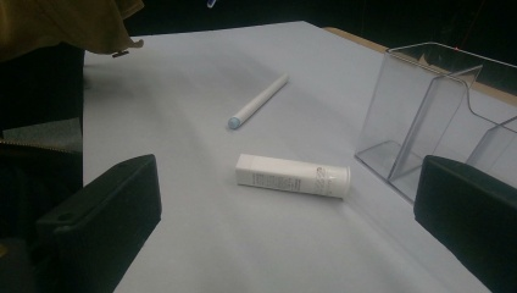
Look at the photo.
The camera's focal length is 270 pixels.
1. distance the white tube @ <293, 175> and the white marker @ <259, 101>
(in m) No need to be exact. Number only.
0.14
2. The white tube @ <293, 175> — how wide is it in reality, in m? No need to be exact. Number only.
0.02
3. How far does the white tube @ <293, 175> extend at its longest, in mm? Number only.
87
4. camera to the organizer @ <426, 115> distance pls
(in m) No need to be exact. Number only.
0.18
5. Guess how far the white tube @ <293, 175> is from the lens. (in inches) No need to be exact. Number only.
8
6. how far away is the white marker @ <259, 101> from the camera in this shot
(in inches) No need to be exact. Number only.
12
